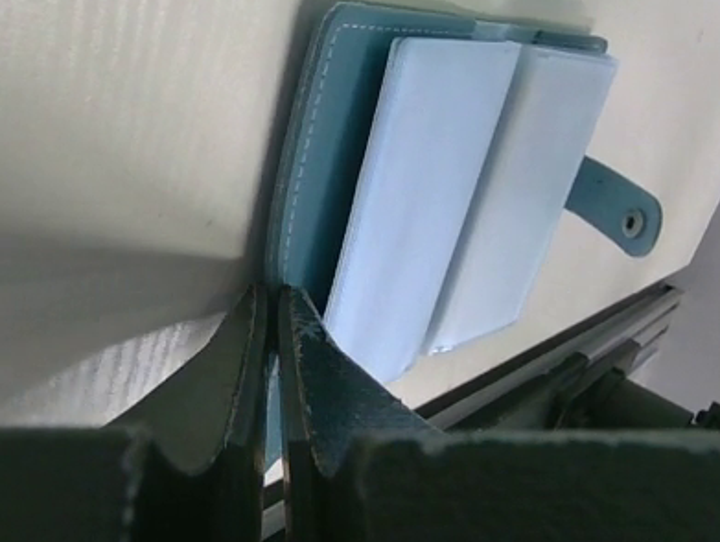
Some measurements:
- For this image, is the spot at pixel column 142, row 419 less than 10cm away from the camera? (yes/no)
- yes
- How much more remote from the camera is the spot at pixel column 404, row 308 than the spot at pixel column 350, row 203?
- 3.3cm
- Of the spot at pixel column 347, row 400 and the spot at pixel column 214, row 318, which one is farther from the camera?
- the spot at pixel column 214, row 318
- From where this photo was taken, how far away is the spot at pixel column 262, row 37?
- 12.2cm
- Work out how far the spot at pixel column 186, row 58 is from the camera's viewpoint.
- 11.1cm
